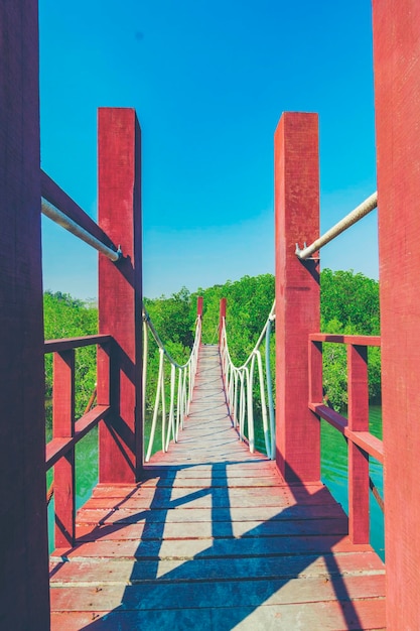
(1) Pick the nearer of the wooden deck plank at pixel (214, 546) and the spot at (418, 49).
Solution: the spot at (418, 49)
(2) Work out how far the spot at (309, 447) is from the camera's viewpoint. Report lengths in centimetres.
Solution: Maybe 270.1 cm.
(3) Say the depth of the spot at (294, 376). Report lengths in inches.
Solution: About 106.9 in.
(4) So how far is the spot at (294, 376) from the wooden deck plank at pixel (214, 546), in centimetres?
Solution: Somewhere around 111.0 cm.
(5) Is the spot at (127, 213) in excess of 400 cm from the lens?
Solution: no
